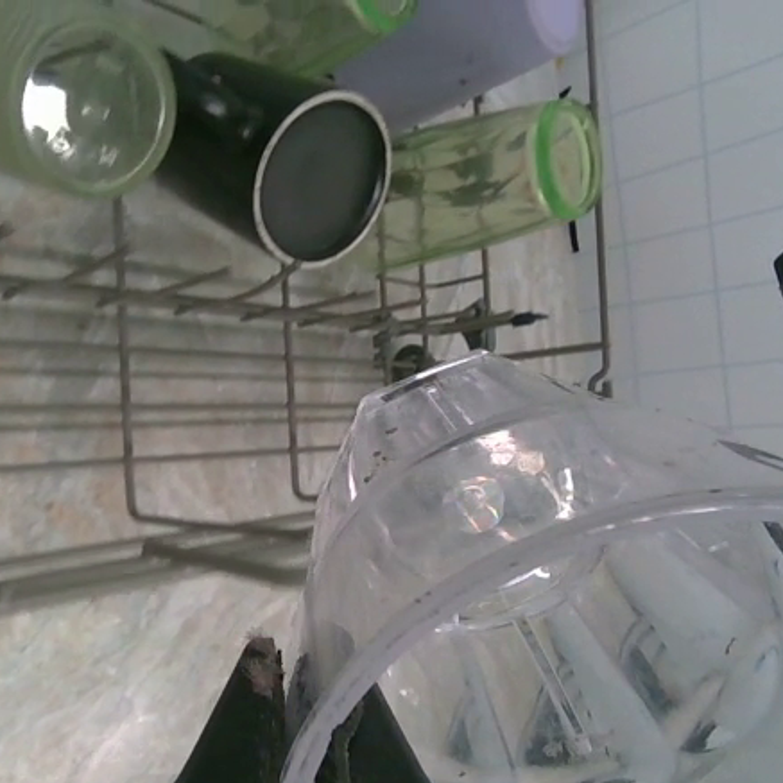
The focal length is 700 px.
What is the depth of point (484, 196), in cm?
36.6
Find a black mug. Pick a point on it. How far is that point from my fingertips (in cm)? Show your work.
Where the fingertips would meet: pixel (299, 675), depth ~ 9.6 cm
Black mug: pixel (282, 156), depth ~ 29.9 cm
Forward = object depth - fingertip depth = 29.9 - 9.6 = 20.3 cm
Right of the fingertips ~ -0.5 cm
Down from the fingertips ~ -15.1 cm
Total distance = sqrt(forward**2 + right**2 + down**2) = sqrt(20.3**2 + (-0.5)**2 + (-15.1)**2) = 25.3 cm
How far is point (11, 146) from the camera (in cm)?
21.8
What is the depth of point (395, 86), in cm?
42.2
